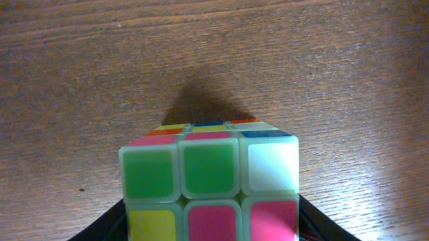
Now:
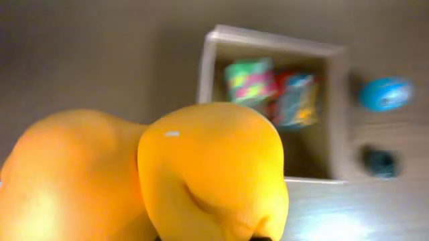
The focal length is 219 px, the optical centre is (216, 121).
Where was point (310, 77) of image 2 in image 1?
out of view
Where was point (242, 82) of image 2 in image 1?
out of view
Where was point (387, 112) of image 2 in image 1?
out of view
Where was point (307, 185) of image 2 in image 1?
out of view
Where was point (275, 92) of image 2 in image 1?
out of view
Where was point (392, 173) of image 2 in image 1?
out of view
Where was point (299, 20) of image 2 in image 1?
out of view
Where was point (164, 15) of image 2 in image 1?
out of view
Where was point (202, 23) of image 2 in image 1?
out of view
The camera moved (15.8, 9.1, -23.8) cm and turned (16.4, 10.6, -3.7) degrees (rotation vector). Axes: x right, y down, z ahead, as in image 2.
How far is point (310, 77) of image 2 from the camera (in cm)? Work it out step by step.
Match in image 1: out of view, so can't triangulate
Depth ≈ 34.0 cm
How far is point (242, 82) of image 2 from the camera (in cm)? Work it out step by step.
Match in image 1: out of view, so can't triangulate
Depth ≈ 33.4 cm
